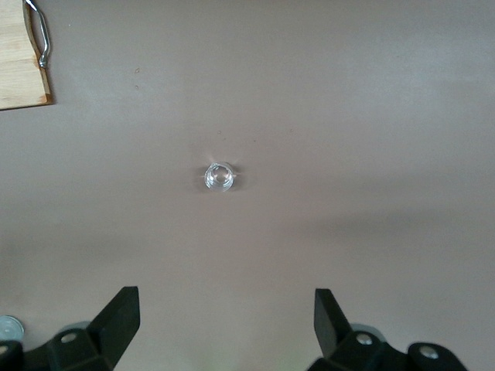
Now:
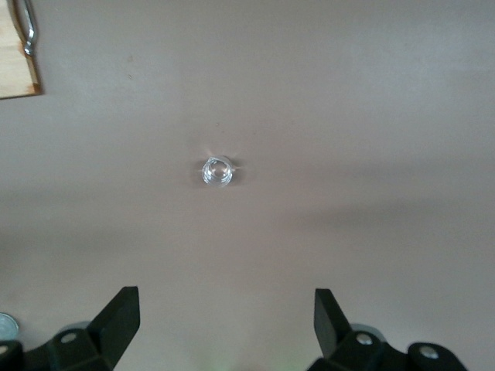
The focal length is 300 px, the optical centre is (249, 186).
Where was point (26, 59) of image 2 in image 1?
[40, 71]
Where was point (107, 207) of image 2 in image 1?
[113, 211]
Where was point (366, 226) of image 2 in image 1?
[363, 230]
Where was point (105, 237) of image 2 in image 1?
[110, 241]
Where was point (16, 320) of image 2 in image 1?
[22, 322]
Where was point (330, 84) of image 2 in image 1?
[327, 94]
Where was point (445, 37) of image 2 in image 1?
[435, 49]
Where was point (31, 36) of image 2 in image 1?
[45, 50]
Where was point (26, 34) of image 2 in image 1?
[41, 48]
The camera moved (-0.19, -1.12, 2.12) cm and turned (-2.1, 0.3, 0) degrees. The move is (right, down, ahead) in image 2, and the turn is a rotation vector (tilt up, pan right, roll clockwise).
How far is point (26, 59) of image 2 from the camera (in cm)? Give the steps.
Same point in image 1: (40, 71)
Lens distortion: small
Without the rotation = (40, 71) rotated by (2.1, -0.3, 0) degrees = (35, 58)
Parallax in x = 35 - 26 = 9 px, too small to triangulate
Estimated depth ~ 48.4 cm
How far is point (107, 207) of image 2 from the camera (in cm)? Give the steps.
Same point in image 1: (113, 211)
Lens distortion: small
Without the rotation = (113, 211) rotated by (2.1, -0.3, 0) degrees = (111, 200)
Parallax in y = 200 - 207 = -7 px, too small to triangulate
Estimated depth ~ 56.4 cm
